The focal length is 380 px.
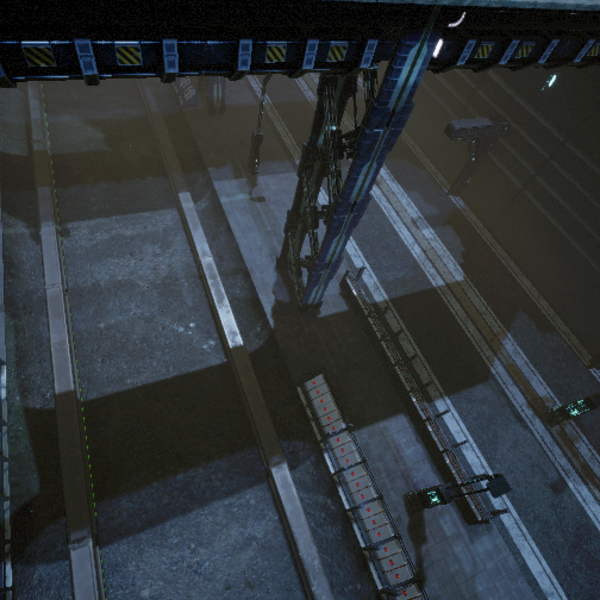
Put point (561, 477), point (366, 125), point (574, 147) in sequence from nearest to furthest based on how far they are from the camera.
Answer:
point (366, 125) < point (561, 477) < point (574, 147)

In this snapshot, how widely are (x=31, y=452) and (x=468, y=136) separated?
23.6 meters

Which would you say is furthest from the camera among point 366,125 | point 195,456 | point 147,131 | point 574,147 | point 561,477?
point 147,131

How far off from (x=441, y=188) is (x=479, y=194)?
2277mm

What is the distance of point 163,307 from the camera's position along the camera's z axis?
56.4ft

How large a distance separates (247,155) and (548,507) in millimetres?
22068

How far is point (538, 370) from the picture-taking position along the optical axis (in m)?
18.2

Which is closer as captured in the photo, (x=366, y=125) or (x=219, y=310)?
(x=366, y=125)

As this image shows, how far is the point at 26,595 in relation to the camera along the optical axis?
10505 mm

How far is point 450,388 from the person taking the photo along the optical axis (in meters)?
16.7

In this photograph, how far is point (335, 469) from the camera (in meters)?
13.7

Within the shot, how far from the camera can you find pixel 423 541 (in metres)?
13.2

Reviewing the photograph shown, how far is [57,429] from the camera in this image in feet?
42.5

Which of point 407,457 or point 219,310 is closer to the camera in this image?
point 407,457

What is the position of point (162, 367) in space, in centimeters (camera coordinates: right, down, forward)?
(-579, 282, 1568)

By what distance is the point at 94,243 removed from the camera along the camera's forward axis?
722 inches

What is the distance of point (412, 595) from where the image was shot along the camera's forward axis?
11.7 metres

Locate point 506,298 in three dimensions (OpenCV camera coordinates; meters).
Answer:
(10.68, -0.08, 20.34)

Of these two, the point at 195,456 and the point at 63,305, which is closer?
the point at 195,456

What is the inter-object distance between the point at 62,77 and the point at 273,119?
804 inches

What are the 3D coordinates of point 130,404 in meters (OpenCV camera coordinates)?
(-6.68, 4.09, 14.61)

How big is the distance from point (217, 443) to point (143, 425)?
9.55 ft

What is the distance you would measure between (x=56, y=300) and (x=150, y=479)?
8339 mm
